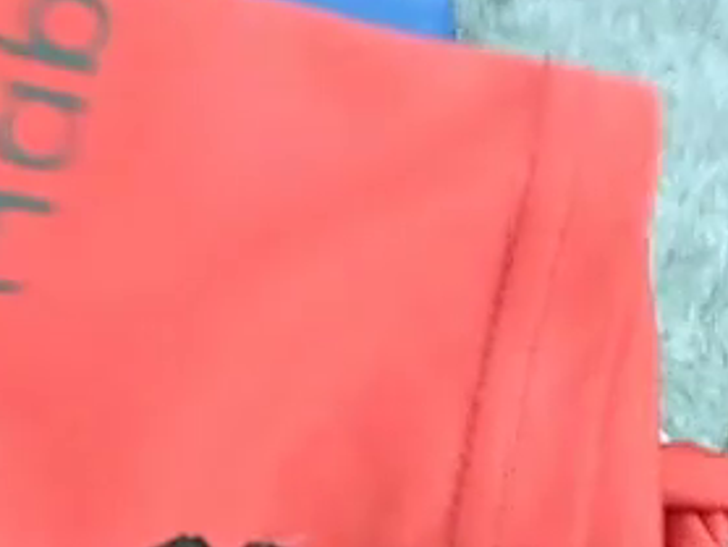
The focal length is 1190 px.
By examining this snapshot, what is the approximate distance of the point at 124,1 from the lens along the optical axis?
0.660ft

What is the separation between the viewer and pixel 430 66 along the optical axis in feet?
0.697

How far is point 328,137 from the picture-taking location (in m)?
0.206

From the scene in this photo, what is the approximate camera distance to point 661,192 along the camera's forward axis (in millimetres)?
230

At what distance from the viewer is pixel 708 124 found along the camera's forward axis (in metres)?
0.235

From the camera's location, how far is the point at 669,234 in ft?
0.754

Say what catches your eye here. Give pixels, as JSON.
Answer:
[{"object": "red shirt", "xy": [82, 310]}]

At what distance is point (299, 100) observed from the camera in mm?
205

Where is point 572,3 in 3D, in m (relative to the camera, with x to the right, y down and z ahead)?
(0.040, -0.052, 0.234)

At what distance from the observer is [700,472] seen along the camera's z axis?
0.219m
